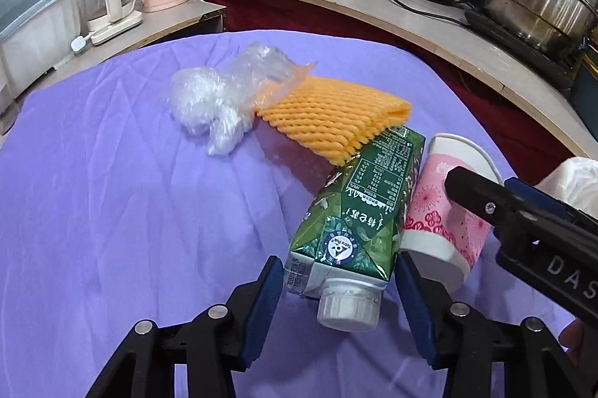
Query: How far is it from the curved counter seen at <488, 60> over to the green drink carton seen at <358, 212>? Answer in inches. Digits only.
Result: 15.9
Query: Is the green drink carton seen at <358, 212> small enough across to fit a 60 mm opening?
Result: Yes.
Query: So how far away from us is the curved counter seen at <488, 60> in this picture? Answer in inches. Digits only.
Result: 13.8
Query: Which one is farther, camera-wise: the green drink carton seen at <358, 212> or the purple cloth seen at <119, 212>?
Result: purple cloth
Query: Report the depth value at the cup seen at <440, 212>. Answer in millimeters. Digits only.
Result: 137
